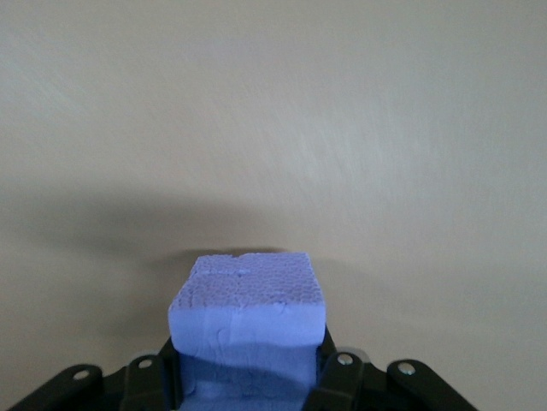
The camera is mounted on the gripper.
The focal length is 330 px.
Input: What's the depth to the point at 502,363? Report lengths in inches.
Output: around 8.6 inches
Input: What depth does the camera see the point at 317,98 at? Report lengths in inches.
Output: around 7.7 inches
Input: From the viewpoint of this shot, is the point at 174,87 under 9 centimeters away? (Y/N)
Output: N
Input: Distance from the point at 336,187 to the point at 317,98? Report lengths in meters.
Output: around 0.053 meters
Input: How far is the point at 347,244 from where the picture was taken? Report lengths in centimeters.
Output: around 20.4 centimeters
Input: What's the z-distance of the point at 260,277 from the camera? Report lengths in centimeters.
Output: around 14.2 centimeters
